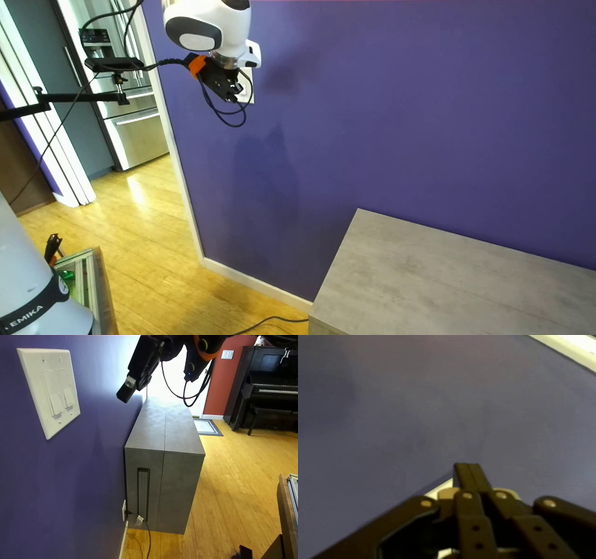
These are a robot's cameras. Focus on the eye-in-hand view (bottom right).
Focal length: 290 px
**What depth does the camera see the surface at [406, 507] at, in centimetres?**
Around 11.4 centimetres.

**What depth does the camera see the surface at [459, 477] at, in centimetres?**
Around 15.0 centimetres.

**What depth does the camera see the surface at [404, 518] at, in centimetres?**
Around 10.7 centimetres.

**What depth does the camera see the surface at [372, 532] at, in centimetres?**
Around 9.8 centimetres.

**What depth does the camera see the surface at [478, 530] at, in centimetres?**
Around 9.7 centimetres.

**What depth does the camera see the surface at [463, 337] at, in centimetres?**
Around 49.0 centimetres.

